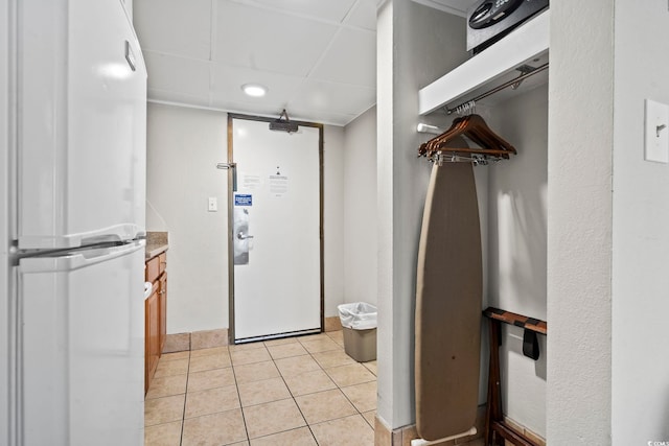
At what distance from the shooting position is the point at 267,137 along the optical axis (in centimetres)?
328

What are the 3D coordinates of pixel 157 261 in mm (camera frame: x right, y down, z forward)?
(-1257, 274, 2389)

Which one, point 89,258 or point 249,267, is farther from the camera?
point 249,267

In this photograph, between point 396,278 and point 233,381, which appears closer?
point 396,278

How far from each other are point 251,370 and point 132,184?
200 centimetres

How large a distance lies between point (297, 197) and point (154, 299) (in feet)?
5.22

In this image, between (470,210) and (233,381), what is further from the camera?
(233,381)

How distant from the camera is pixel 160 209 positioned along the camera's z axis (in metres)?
2.96

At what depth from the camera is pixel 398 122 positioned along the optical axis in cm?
158

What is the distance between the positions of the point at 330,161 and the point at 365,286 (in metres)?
1.35

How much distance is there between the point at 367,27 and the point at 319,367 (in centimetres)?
234

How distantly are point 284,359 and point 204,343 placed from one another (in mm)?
813

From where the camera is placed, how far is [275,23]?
1.79 m

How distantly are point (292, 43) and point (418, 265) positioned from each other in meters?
1.47

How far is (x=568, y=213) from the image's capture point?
0.77m

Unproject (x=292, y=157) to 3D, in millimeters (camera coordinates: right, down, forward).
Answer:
(-424, -659, 3367)

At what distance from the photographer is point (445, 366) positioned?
1.54 meters

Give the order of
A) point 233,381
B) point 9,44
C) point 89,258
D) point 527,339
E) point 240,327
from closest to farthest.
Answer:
point 9,44 → point 89,258 → point 527,339 → point 233,381 → point 240,327

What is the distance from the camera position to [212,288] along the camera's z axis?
310 cm

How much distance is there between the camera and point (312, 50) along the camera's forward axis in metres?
2.05

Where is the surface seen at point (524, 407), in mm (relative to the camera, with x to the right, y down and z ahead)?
(890, 868, 1578)

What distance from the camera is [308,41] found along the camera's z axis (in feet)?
6.41

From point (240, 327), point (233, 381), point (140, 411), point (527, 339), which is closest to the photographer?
point (140, 411)
